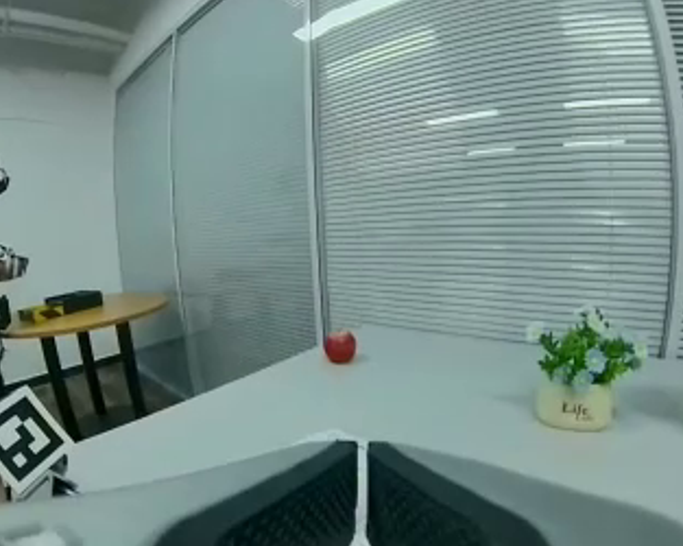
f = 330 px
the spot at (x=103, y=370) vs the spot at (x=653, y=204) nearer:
spot at (x=653, y=204)
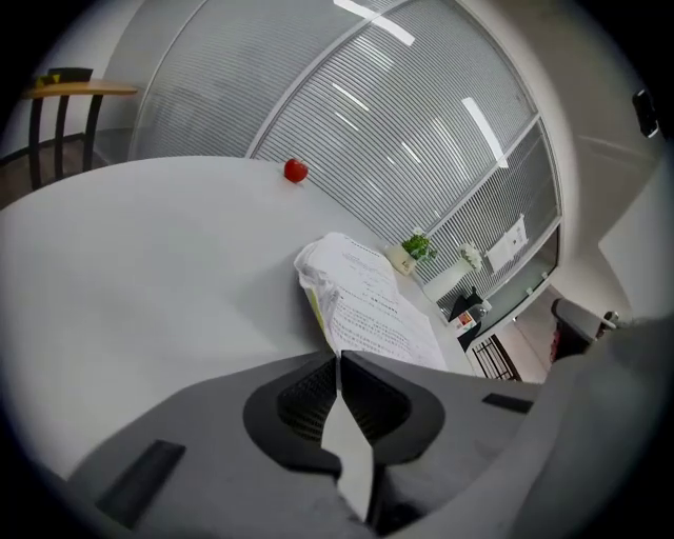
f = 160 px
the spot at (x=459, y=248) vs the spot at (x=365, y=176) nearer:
spot at (x=459, y=248)
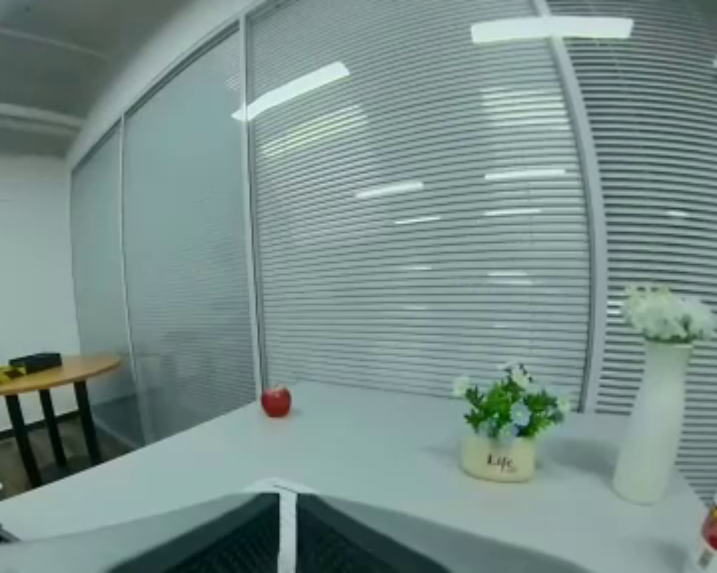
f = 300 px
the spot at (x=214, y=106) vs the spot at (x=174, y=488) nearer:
spot at (x=174, y=488)
